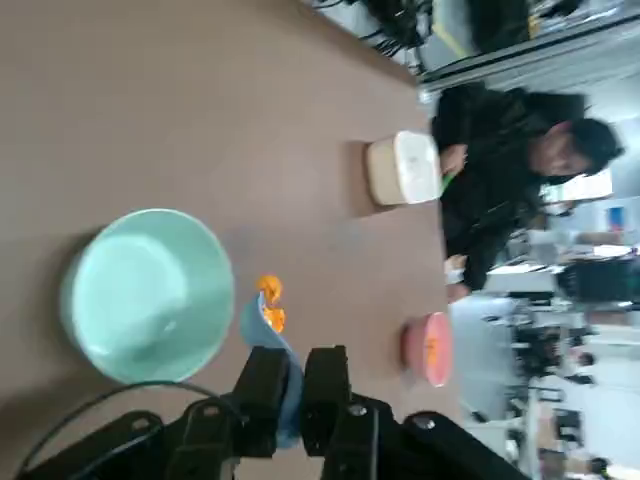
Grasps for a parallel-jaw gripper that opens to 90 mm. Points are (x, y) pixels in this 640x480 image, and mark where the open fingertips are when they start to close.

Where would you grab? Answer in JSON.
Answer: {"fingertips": [[154, 186], [154, 266]]}

